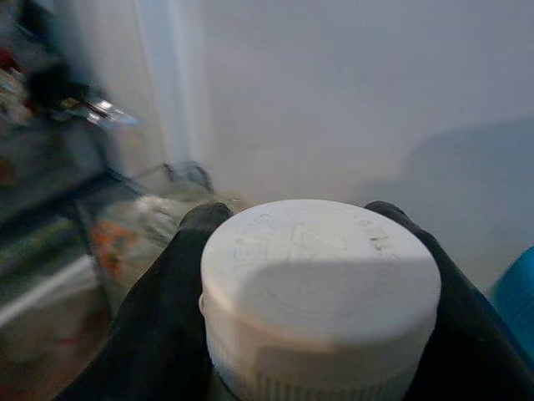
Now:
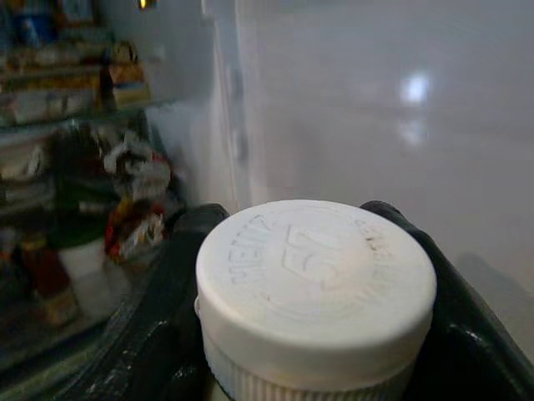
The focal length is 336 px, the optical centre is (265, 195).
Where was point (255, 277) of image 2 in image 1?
moved
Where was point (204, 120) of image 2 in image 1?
out of view
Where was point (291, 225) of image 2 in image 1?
moved
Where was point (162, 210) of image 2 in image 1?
[11, 58]
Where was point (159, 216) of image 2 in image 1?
[7, 70]
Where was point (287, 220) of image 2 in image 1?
moved
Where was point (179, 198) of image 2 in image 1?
[45, 44]
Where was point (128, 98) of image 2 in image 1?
out of view
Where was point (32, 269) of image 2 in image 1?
out of view
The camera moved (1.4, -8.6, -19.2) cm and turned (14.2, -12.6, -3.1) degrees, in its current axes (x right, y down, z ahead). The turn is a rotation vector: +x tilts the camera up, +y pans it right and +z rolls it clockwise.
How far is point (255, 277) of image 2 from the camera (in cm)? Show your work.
In image 1: it moved, so can't triangulate
Depth ≈ 5.6 cm
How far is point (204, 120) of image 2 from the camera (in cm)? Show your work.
In image 1: out of view, so can't triangulate
Depth ≈ 52.9 cm
